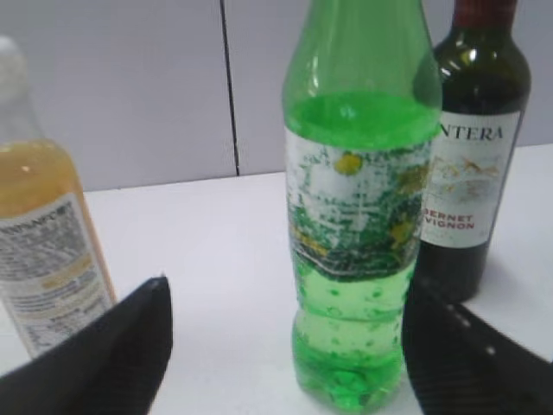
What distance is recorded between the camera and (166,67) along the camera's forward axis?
0.386 meters

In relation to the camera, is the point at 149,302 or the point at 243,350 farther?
the point at 243,350

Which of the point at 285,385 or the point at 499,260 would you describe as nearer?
the point at 285,385

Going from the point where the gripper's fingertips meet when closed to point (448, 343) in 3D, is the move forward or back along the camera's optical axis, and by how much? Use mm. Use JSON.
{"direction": "back", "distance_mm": 27}

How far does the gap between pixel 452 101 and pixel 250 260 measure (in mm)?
169

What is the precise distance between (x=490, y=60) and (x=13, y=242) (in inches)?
9.39

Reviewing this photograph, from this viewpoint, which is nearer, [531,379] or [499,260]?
[531,379]

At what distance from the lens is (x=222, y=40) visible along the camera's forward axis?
1.254 feet

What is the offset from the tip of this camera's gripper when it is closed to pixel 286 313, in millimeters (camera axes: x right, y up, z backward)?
(2, -41, -143)

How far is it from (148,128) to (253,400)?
286 millimetres

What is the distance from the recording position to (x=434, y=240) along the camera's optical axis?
266mm

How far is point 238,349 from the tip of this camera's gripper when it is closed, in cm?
13.3

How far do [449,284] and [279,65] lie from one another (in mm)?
246

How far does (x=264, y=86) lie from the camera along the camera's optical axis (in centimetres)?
41.2

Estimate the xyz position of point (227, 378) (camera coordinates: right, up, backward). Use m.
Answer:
(-0.027, -0.097, -0.224)

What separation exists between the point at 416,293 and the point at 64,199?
0.561ft

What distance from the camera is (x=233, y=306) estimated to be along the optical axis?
0.267 m

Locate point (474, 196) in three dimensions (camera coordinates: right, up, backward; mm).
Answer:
(111, -1, -242)

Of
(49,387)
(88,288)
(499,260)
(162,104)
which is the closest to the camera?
(49,387)

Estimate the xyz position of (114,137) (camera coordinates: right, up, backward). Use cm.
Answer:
(-15.9, 5.5, -41.2)

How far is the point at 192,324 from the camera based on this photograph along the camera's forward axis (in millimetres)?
254

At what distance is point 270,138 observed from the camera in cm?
44.1

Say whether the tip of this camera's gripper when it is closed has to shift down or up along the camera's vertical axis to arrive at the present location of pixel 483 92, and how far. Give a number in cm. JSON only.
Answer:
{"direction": "up", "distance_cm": 8.3}

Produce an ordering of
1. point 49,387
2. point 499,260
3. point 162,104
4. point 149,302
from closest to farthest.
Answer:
point 49,387 → point 149,302 → point 499,260 → point 162,104

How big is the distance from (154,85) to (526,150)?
0.405m

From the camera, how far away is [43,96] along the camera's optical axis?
14.92 inches

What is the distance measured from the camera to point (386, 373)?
8.47 inches
